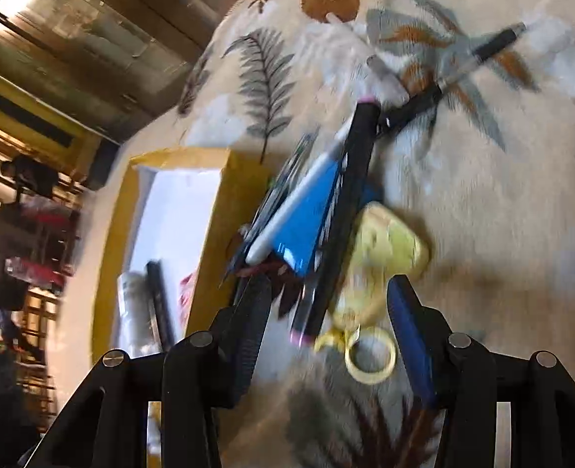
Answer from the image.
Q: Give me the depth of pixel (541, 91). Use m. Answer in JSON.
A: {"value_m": 0.116}
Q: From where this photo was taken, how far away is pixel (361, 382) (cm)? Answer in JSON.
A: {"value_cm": 15.1}
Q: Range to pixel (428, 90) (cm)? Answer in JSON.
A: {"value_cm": 15.3}
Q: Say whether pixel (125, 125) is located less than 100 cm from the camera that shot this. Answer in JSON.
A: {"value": false}
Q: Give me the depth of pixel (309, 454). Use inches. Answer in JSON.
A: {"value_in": 5.9}
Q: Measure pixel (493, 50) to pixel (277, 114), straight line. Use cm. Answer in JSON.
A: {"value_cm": 18.3}
